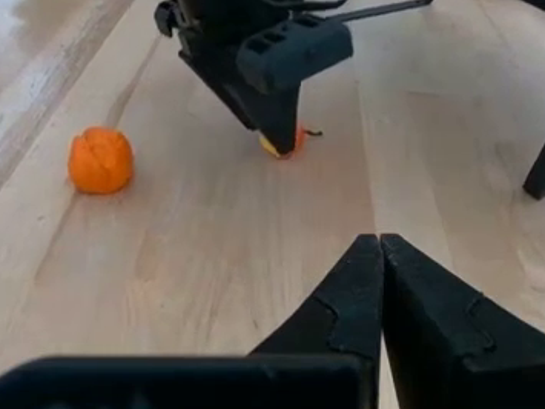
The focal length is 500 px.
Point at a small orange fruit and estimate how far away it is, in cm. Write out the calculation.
Pixel: (102, 156)
Edge pixels: (100, 128), (100, 192)
Span in the image = 192 - 128 = 64 px
Physical span ≈ 4.0 cm
Depth = focal length · physical span / span in the image = 500 · 4.0 / 64 = 31.2 cm
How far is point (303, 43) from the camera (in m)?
0.24
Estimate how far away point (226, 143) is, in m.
0.37
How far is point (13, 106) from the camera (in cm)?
36.7
